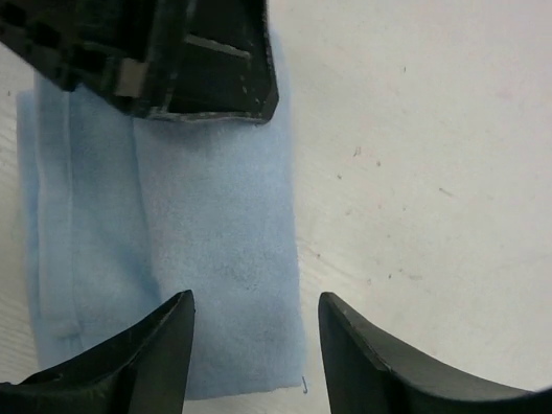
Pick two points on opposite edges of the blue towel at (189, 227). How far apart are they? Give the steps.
True size ≈ 13.1 cm
Endpoints: (26, 238), (293, 221)
Apparent size = √((293 - 26)² + (238 - 221)²) = 268 px
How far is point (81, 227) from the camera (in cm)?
20.8
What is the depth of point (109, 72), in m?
0.098
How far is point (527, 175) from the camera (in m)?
0.271
